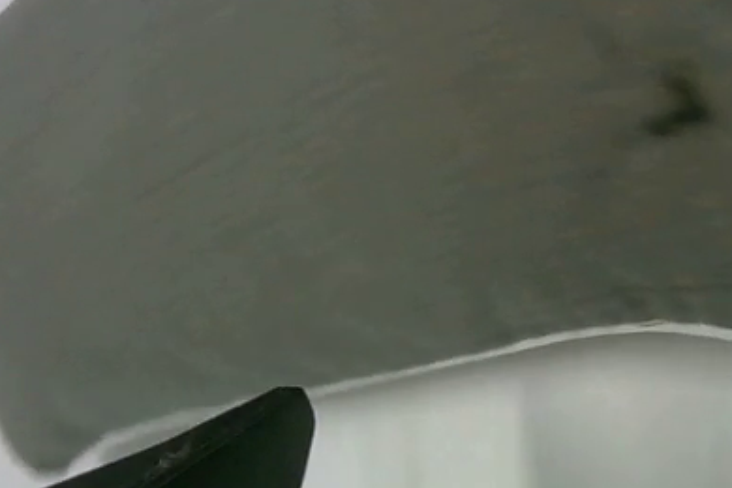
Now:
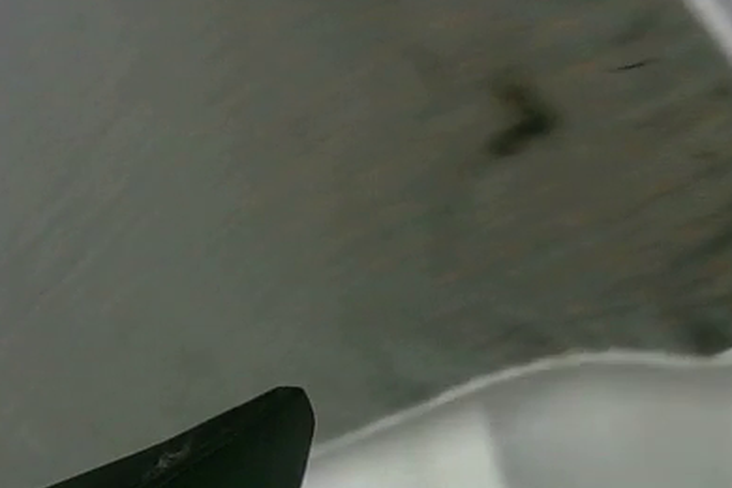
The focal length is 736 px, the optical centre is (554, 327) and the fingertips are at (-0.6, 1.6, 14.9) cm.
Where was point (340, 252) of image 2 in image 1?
[474, 196]
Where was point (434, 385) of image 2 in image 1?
[520, 332]
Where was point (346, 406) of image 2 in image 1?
[430, 339]
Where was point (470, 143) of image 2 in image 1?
[628, 120]
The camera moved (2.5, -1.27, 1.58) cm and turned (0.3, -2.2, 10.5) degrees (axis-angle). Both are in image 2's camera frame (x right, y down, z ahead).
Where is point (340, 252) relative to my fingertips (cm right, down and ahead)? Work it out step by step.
In image 1: (474, 196)
Lens distortion: small
Without the rotation = (474, 196) rotated by (-0.3, 2.2, -10.5) degrees = (480, 215)
Shift in x = 480 - 340 = 140 px
Pixels from centre = 480 - 554 = -74 px
Depth = (focal length * move right - pixels from centre * move ahead) / shift = (736 * 2.5 - (-74) * 1.58) / 140 = (1840 - (-116.92)) / 140 = 1956.92 / 140 = 14.0 cm
Right of the camera = (x - centre x) * depth / focal length = (340 - 554) * 14.0 / 736 = -4.1 cm
Down from the camera = (y - centre y) * depth / focal length = (252 - 327) * 14.0 / 736 = -1.4 cm
From the fingertips = (right, down, depth) - fingertips = (-4.1, -1.4, 14.0) - (-0.6, 1.6, 14.9) = (-3.5, -3.0, -0.9) cm
Between the fingers? no
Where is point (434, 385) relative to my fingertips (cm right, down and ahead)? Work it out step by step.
In image 1: (520, 332)
Lens distortion: small
Without the rotation = (520, 332) rotated by (-0.3, 2.2, -10.5) degrees = (550, 339)
Shift in x = 550 - 434 = 116 px
Pixels from centre = 550 - 554 = -4 px
Depth = (focal length * move right - pixels from centre * move ahead) / shift = (736 * 2.5 - (-4) * 1.58) / 116 = (1840 - (-6.32)) / 116 = 1846.32 / 116 = 15.9 cm
Right of the camera = (x - centre x) * depth / focal length = (434 - 554) * 15.9 / 736 = -2.6 cm
Down from the camera = (y - centre y) * depth / focal length = (385 - 327) * 15.9 / 736 = 1.3 cm
From the fingertips = (right, down, depth) - fingertips = (-2.6, 1.3, 15.9) - (-0.6, 1.6, 14.9) = (-2.0, -0.3, 1.0) cm
Between the fingers? maybe
